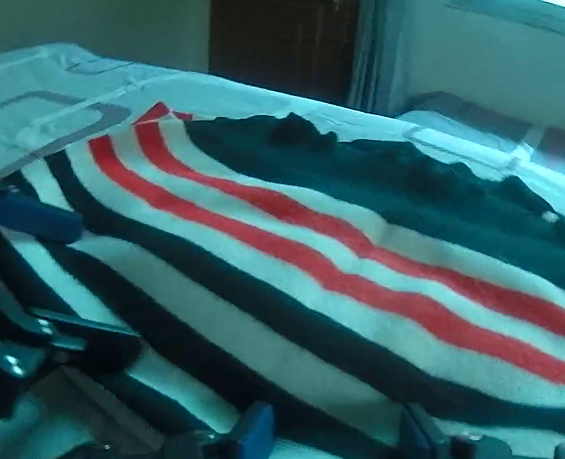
1. What depth does the camera see point 403,227 at?
0.24m
2. what depth is point 555,13 at
1.40m
3. For this image, determine the depth of point 113,0.
1.84m
4. How far from the camera would you say point 252,24 is?
2.12m
5. What depth does the camera see point 418,84 at?
1.78m
6. From the camera, how far is point 213,124?
0.37m
